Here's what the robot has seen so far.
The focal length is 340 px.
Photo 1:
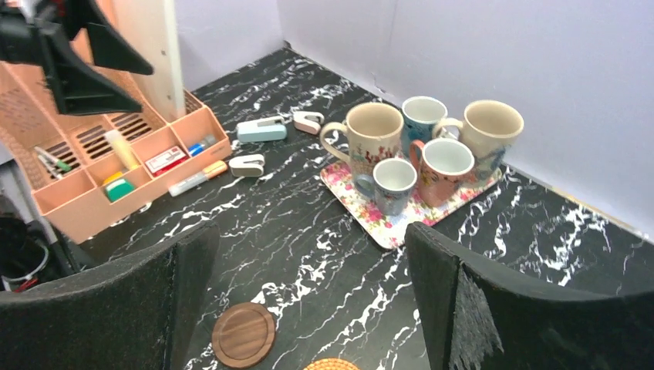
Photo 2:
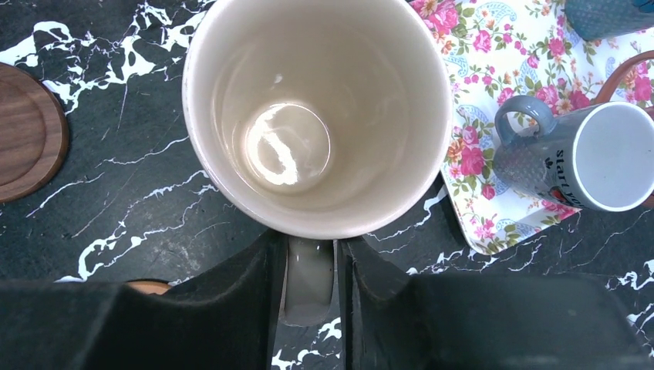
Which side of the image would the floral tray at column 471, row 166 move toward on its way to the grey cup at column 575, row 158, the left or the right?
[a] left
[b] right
b
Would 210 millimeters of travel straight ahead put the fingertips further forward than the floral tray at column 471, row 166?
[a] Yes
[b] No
a
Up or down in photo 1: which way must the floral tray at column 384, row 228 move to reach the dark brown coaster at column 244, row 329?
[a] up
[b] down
b
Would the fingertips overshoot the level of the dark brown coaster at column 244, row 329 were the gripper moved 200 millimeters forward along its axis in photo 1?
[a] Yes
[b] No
a
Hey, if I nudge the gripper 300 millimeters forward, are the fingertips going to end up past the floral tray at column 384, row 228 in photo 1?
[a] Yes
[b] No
a
